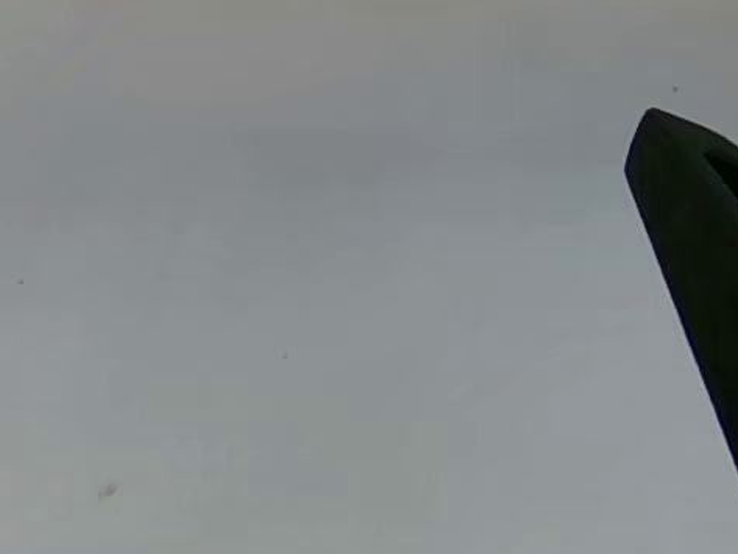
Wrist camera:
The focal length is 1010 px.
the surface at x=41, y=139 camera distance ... 31 centimetres.
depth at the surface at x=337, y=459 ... 26 centimetres.
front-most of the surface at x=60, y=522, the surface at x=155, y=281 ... The surface at x=60, y=522.
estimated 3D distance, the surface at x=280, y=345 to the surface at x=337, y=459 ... 4 centimetres.
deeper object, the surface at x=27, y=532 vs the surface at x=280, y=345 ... The surface at x=280, y=345.
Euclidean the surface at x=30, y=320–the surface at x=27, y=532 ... 6 centimetres.
